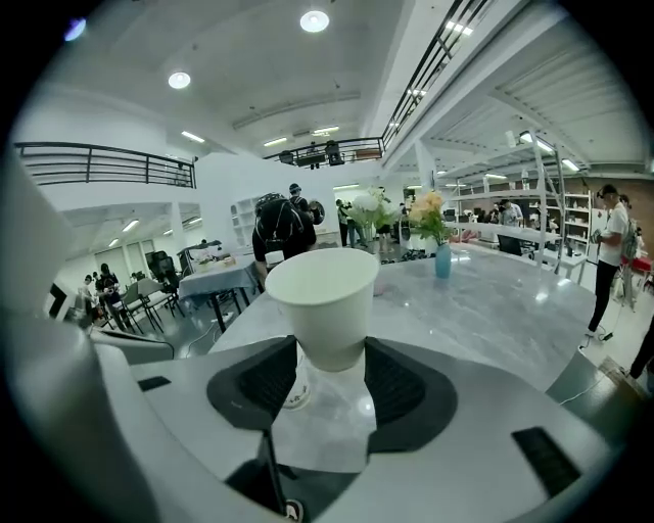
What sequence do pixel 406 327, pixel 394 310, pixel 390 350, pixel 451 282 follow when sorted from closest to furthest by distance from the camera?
pixel 390 350, pixel 406 327, pixel 394 310, pixel 451 282

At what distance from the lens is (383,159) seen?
408.1 centimetres

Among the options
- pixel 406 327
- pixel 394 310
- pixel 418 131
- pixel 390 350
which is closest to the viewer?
pixel 390 350

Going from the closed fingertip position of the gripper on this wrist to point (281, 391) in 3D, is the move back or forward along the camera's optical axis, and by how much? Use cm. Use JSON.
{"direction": "back", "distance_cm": 2.6}

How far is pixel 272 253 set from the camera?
1.810 ft

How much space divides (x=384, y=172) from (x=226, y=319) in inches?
219.50

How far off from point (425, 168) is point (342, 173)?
2.811m

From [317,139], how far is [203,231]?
4.865 m

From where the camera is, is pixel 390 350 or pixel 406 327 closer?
pixel 390 350

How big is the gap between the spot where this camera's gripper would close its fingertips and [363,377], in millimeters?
172

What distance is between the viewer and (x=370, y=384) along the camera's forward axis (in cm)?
8.9

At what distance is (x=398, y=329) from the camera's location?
0.978ft

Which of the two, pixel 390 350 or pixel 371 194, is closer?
pixel 390 350

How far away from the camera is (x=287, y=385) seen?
88 millimetres

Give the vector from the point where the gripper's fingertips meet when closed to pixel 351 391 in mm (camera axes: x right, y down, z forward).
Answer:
(38, 135, 81)

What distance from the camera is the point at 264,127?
4367 millimetres

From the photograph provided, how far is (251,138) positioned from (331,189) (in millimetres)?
4526

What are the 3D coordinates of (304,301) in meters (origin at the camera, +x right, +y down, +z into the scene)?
(-0.014, 0.020, 0.078)

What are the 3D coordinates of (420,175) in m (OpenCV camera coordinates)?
(1.729, -1.694, 2.474)

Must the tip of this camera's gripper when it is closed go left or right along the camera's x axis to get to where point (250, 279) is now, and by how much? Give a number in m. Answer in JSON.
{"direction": "left", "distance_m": 0.602}

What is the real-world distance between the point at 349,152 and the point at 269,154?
2.912 metres

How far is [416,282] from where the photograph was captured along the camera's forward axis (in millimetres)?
487

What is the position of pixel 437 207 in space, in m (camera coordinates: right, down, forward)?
(0.339, -0.176, 0.414)

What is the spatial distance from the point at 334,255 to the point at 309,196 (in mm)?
3691

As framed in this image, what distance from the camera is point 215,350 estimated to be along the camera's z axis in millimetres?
287

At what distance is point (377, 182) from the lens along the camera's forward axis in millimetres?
4807

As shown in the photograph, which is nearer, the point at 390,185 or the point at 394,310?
the point at 394,310
